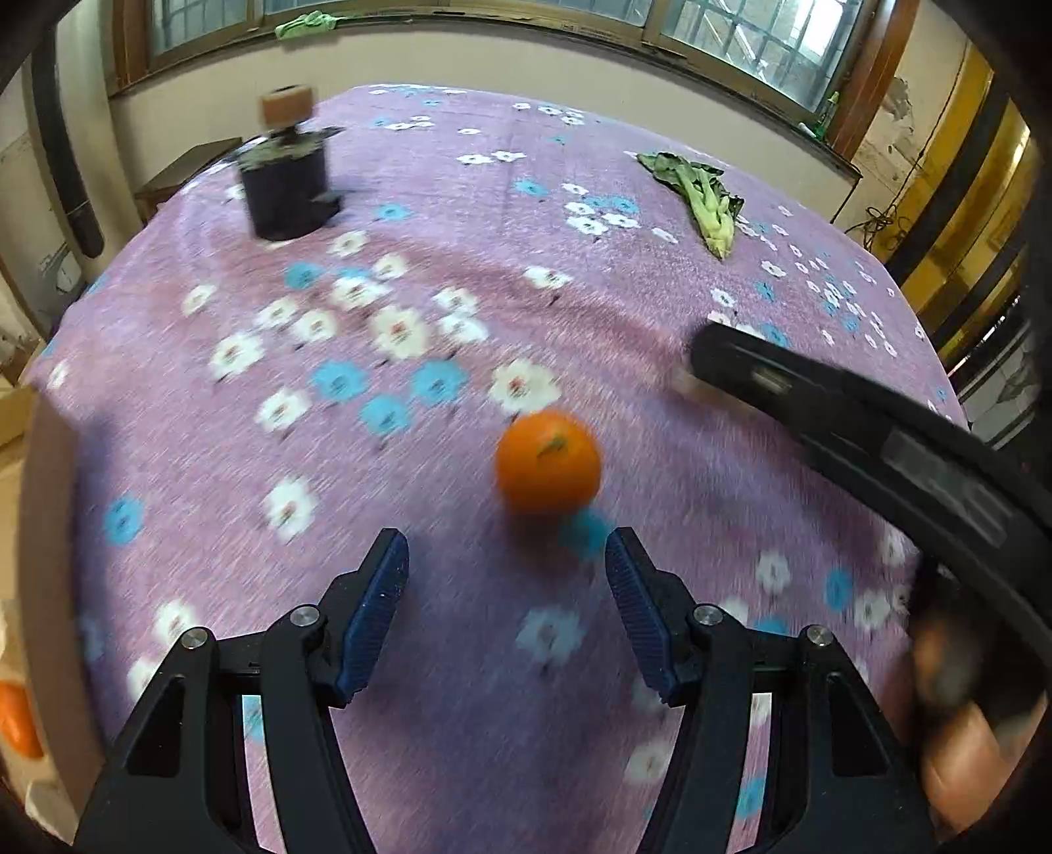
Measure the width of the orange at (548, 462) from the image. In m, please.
That'd be about 0.035 m.
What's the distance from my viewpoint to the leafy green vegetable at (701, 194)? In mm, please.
284 mm.
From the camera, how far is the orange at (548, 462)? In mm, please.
It's 123 mm away.
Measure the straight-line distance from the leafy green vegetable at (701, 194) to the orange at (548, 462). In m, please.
0.316 m
